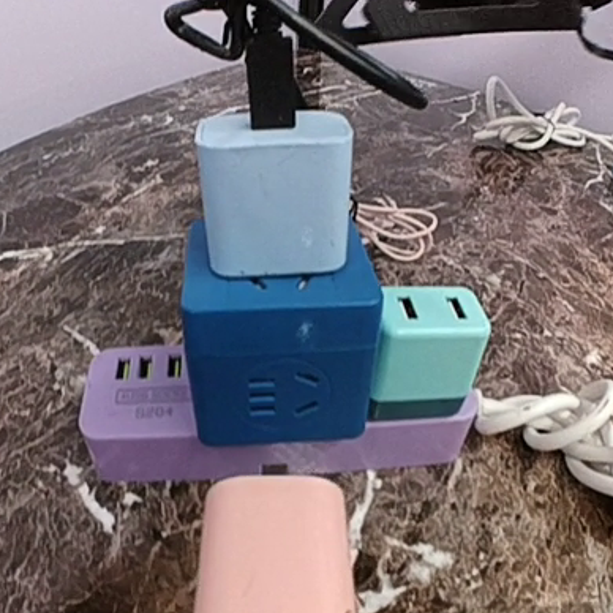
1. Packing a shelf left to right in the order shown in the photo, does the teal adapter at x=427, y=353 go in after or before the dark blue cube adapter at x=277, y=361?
After.
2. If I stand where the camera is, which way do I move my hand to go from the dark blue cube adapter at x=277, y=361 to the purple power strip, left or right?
Left.
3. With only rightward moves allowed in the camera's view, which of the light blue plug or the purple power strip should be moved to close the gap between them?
The purple power strip.
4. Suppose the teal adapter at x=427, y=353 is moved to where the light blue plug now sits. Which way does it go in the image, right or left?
Left.
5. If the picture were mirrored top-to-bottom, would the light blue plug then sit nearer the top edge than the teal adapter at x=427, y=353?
No.
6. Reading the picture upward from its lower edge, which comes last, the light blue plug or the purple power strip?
The light blue plug.
